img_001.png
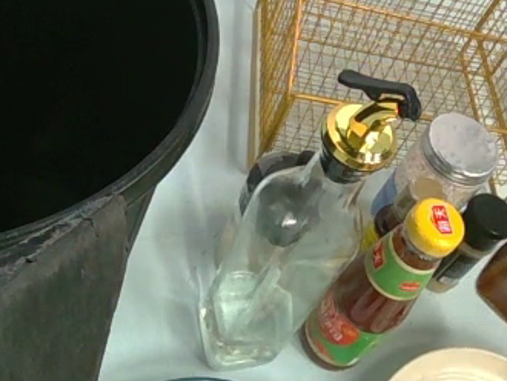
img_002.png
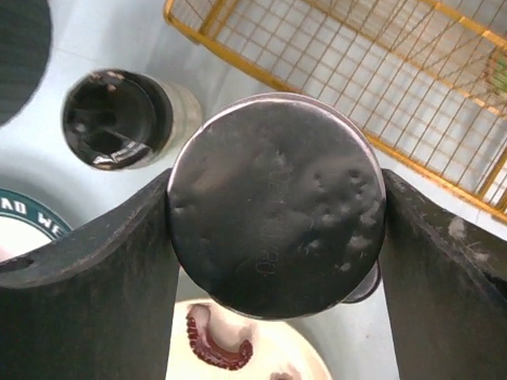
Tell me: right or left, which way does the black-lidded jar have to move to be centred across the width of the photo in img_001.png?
Left.
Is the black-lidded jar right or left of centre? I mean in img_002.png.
Left.
